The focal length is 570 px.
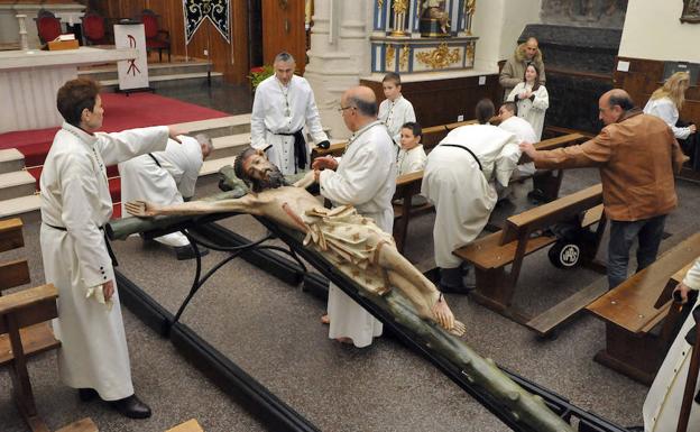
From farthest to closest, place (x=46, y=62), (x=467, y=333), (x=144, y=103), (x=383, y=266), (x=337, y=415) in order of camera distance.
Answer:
(x=144, y=103) → (x=46, y=62) → (x=467, y=333) → (x=337, y=415) → (x=383, y=266)

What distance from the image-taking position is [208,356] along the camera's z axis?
3.44 meters

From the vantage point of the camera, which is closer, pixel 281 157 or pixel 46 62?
pixel 281 157

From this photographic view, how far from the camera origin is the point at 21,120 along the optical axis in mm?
7328

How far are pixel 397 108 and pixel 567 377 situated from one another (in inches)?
136

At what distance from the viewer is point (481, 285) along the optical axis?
448 cm

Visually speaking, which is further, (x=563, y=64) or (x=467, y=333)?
(x=563, y=64)

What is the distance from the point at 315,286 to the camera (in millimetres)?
4465

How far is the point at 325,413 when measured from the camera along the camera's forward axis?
3.26 m

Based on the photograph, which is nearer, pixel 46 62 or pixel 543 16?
pixel 46 62

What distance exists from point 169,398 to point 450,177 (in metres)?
2.56

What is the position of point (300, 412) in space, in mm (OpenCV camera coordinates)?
(-287, 1127, 3266)

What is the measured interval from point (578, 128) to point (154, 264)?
772 cm

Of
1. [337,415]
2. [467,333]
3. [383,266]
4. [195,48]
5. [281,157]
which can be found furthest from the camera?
[195,48]

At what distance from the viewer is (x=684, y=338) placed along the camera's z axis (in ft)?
8.79

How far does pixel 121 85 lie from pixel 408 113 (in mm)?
6042

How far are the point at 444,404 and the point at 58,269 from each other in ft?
7.39

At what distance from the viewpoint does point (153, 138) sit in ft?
11.0

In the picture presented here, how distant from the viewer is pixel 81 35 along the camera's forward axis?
1280 cm

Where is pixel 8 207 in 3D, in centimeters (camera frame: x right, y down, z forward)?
(-344, -9, 573)

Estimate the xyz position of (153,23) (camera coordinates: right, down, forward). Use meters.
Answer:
(-4.20, -4.12, 12.14)

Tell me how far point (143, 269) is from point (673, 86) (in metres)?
5.94

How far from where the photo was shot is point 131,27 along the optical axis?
1005 cm
